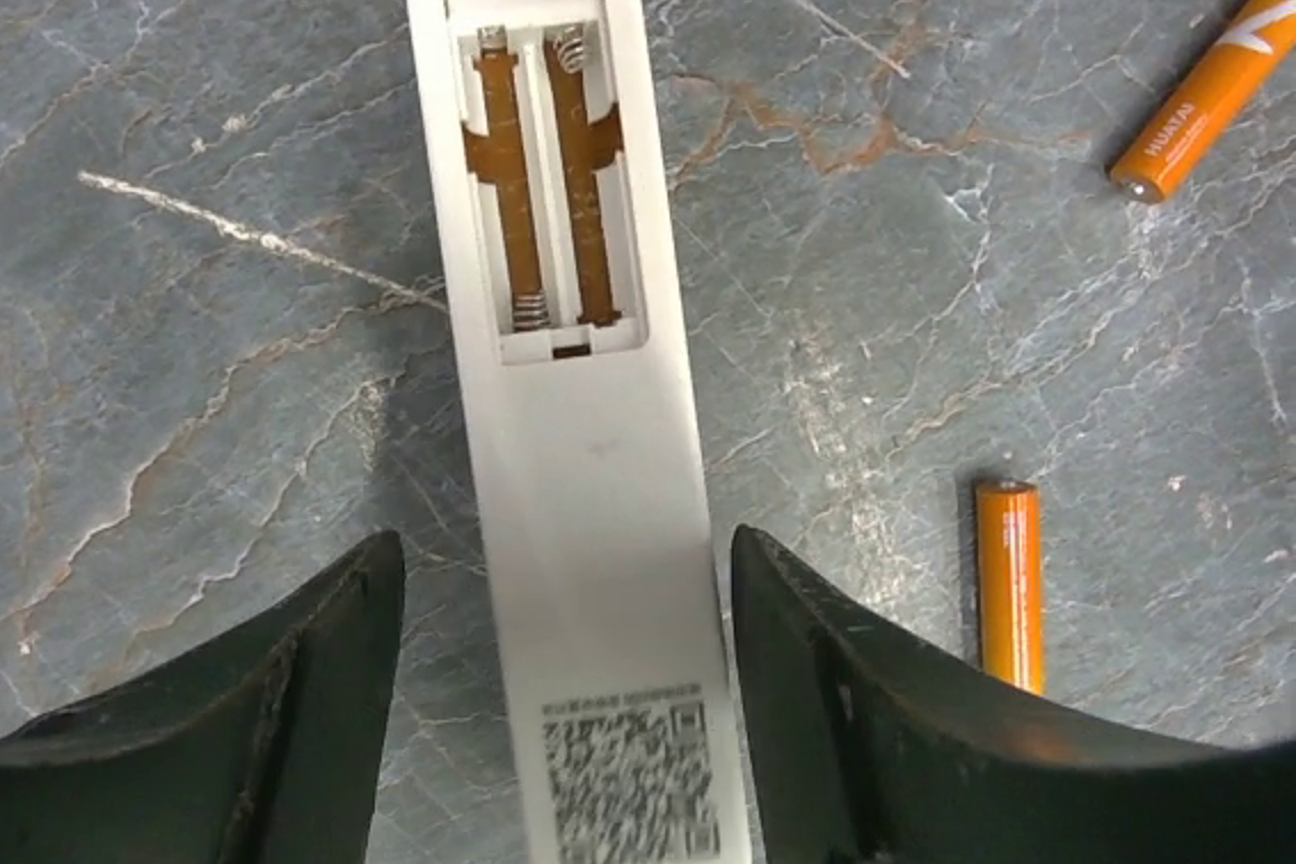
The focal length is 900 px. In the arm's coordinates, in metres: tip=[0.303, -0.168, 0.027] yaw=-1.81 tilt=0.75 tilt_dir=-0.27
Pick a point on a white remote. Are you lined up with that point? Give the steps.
White remote: pixel (577, 465)
Going straight down, the gripper lands at: (564, 558)
Offset right in the picture ≈ 0.001 m
Offset up in the picture ≈ 0.017 m
Picture right, in the arm's axes = (cos(yaw), sin(yaw)) = (cos(-1.81), sin(-1.81)) = (-0.237, -0.972)
Picture up, in the arm's axes = (-sin(yaw), cos(yaw)) = (0.972, -0.237)
Move = offset right × picture right + offset up × picture up = 0.001 × (-0.237, -0.972) + 0.017 × (0.972, -0.237) = (0.016, -0.005) m
Target = tip + move = (0.303, -0.168) + (0.016, -0.005) = (0.319, -0.173) m
Length of the move = √(0.016² + (-0.005)²) = 0.017 m
Lined up (within 0.02 m)? 0.017 < 0.02, so yes
